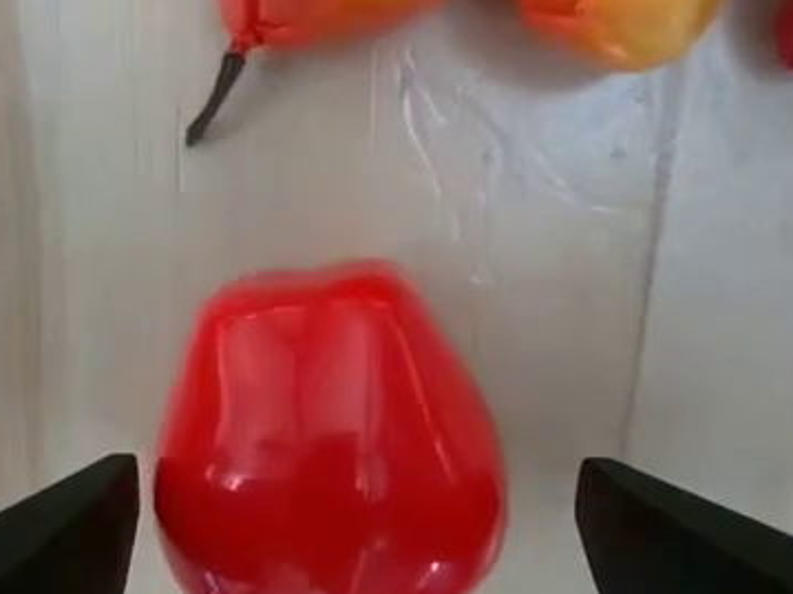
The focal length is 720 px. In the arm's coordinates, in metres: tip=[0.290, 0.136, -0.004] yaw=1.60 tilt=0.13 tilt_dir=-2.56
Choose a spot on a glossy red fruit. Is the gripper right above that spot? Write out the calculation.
Glossy red fruit: at (332, 502)
Spot straight below the gripper: (364, 487)
Gap right in the image ≈ -0.004 m
Gap up in the image ≈ 0.006 m, after correcting for the viewing angle (in raw pixels, the point is below the landing spot)
Image right, in the arm's axes = (cos(yaw), sin(yaw)) = (cos(1.60), sin(1.60)) = (-0.029, 1.000)
Image up, in the arm's axes = (-sin(yaw), cos(yaw)) = (-1.000, -0.029)
Move = gap right × image right + gap up × image up = -0.004 × (-0.029, 1.000) + 0.006 × (-1.000, -0.029) = (-0.006, -0.004) m
Goal = tip + move = (0.290, 0.136) + (-0.006, -0.004) = (0.284, 0.132) m
Distance to move = √((-0.006)² + (-0.004)²) = 0.007 m
Lined up (within 0.02 m)? 0.007 < 0.02, so yes
